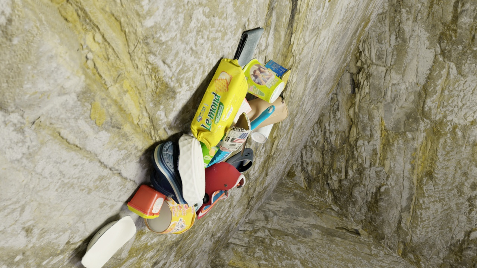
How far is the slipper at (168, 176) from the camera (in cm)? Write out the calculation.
Edges: (168, 141), (178, 203)
Real size parallel to the image plane ≈ 17.8 cm
Size in pixels = √((178 − 168)² + (203 − 141)²) = 63 px
Focal length ≈ 340 px
Distance = focal length × real size ÷ size in pixels = 340 × 17.8 ÷ 63 = 96.1 cm
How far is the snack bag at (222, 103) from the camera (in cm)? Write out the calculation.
Edges: (237, 60), (198, 140)
Real size parallel to the image plane ≈ 24.6 cm
Size in pixels = √((237 − 198)² + (140 − 60)²) = 89 px
Distance = focal length × real size ÷ size in pixels = 340 × 24.6 ÷ 89 = 94.0 cm
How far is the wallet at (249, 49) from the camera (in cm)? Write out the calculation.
Edges: (258, 27), (241, 66)
Real size parallel to the image plane ≈ 12.5 cm
Size in pixels = √((258 − 241)² + (66 − 27)²) = 43 px
Distance = focal length × real size ÷ size in pixels = 340 × 12.5 ÷ 43 = 98.8 cm
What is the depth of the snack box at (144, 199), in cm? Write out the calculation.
Edges: (130, 199), (158, 215)
Real size parallel to the image plane ≈ 9.1 cm
Size in pixels = √((158 − 130)² + (215 − 199)²) = 32 px
Distance = focal length × real size ÷ size in pixels = 340 × 9.1 ÷ 32 = 96.7 cm
